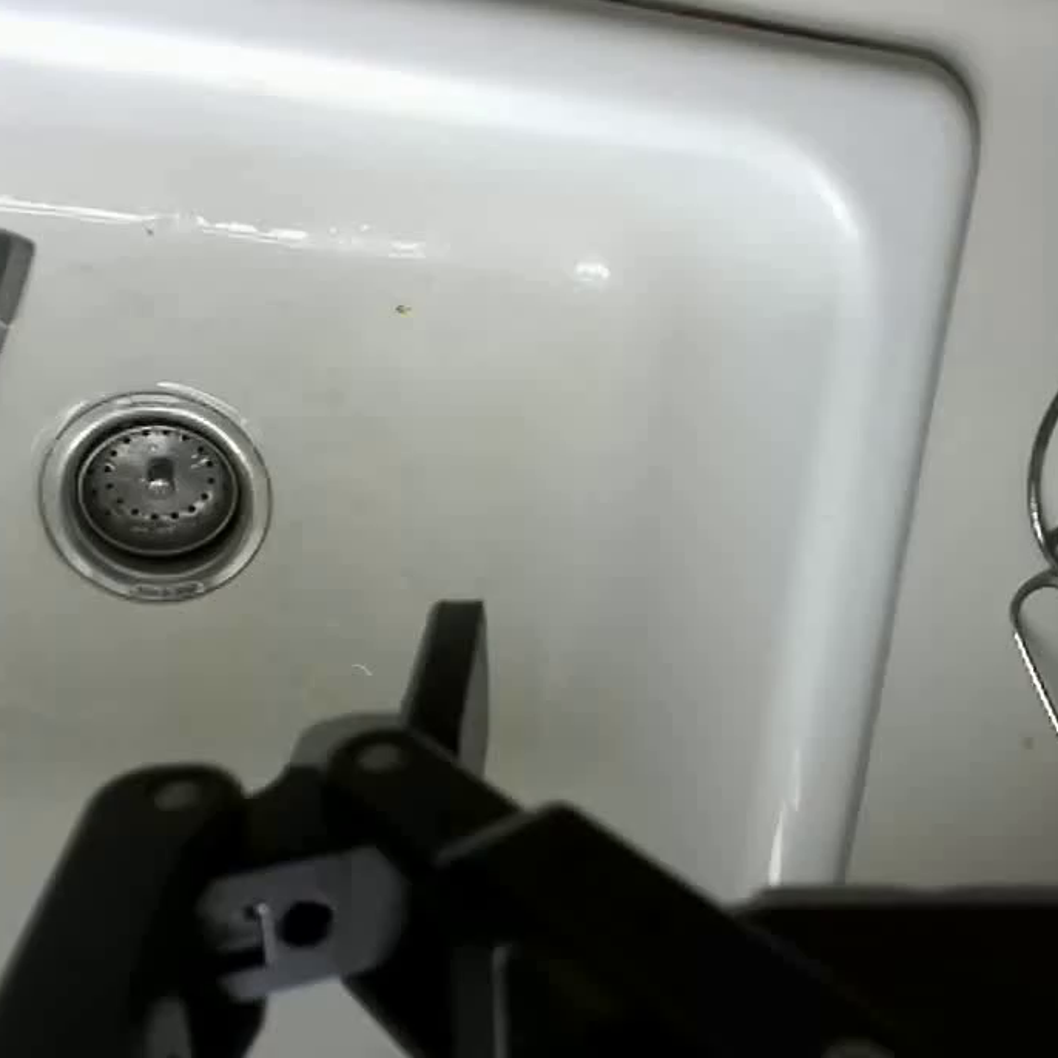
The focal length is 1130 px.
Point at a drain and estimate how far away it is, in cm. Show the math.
Position in the image: (151, 477)
Edges: (42, 517), (266, 475)
Apparent span = √((266 - 42)² + (517 - 475)²) = 228 px
True span ≈ 11.4 cm
Depth = focal length × true span / apparent span = 1130 × 11.4 / 228 = 56.5 cm
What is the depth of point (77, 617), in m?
0.60
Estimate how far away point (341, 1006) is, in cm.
54.8
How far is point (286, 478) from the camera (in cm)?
61.0
